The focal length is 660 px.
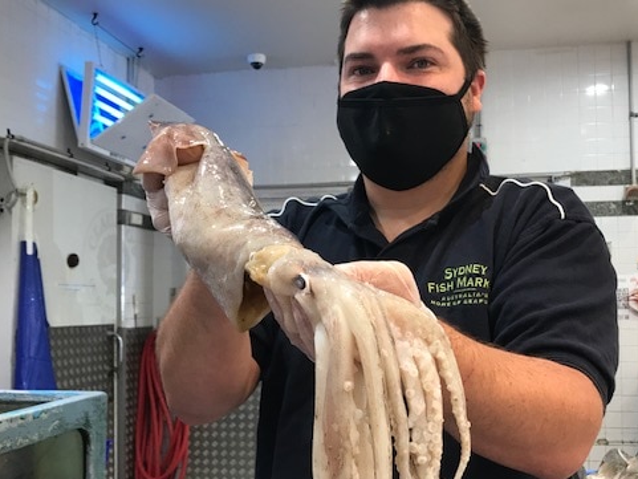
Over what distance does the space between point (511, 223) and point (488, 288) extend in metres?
0.15

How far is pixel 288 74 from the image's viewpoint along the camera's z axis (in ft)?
18.3

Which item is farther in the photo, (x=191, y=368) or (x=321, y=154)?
(x=321, y=154)

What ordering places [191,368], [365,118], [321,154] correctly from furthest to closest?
[321,154] → [365,118] → [191,368]

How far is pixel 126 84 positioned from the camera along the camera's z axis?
4730 millimetres

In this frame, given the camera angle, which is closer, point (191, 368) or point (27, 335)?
point (191, 368)

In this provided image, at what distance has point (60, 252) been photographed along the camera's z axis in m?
4.25

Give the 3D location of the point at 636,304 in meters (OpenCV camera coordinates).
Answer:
(2.40, 0.49, 4.90)

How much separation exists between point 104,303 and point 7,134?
141 centimetres

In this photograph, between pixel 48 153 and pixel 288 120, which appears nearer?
pixel 48 153

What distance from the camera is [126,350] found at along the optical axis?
4.94 m

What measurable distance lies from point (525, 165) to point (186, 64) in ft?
9.38

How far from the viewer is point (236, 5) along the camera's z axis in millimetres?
4408

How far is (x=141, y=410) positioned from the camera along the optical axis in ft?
16.5

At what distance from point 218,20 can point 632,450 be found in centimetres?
431

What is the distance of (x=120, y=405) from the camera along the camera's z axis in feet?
16.0

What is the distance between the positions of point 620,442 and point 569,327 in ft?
14.5

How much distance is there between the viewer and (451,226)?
1376 mm

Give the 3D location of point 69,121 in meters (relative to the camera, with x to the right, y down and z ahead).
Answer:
(-1.63, -0.77, 4.44)

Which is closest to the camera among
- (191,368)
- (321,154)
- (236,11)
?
(191,368)

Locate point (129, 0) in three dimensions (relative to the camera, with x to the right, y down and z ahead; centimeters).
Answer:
(-121, -152, 431)

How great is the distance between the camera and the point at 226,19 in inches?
182

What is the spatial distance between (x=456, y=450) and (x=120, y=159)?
4076mm
